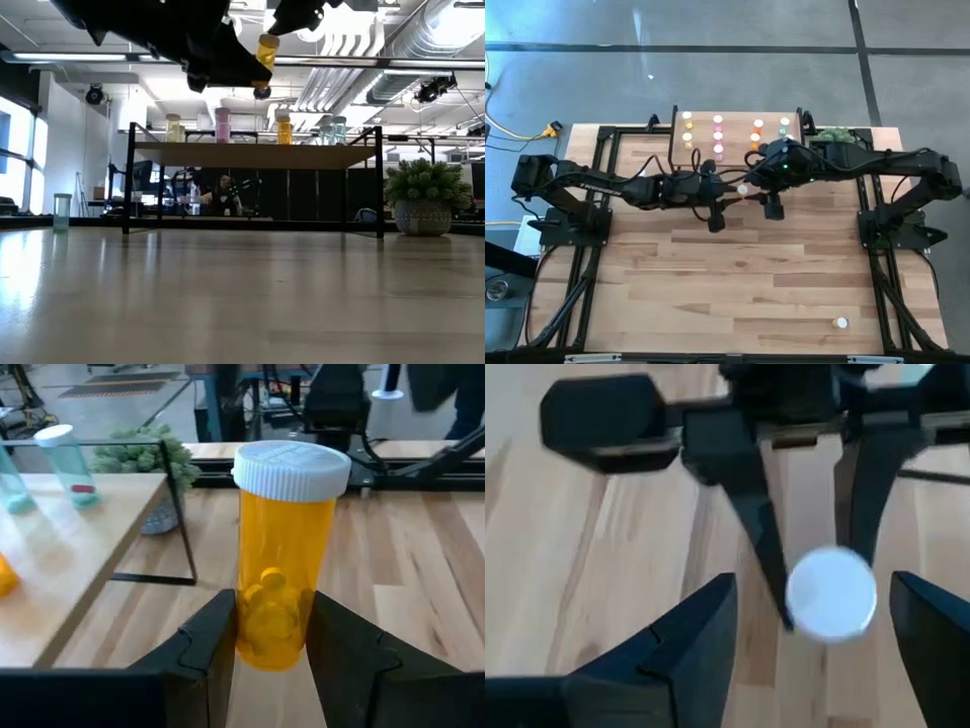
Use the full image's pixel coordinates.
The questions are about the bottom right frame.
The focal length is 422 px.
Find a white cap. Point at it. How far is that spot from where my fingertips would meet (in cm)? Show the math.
Where the fingertips would meet: at (822, 588), depth ~ 10.9 cm
White cap: at (831, 592), depth ~ 13.2 cm
Forward = object depth - fingertip depth = 13.2 - 10.9 = 2.3 cm
Right of the fingertips ~ 0.5 cm
Down from the fingertips ~ 0.5 cm
Straight-line distance = sqrt(forward**2 + right**2 + down**2) = sqrt(2.3**2 + 0.5**2 + 0.5**2) = 2.4 cm
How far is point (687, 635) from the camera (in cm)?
7.1
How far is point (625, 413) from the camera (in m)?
0.149
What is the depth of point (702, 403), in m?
0.159
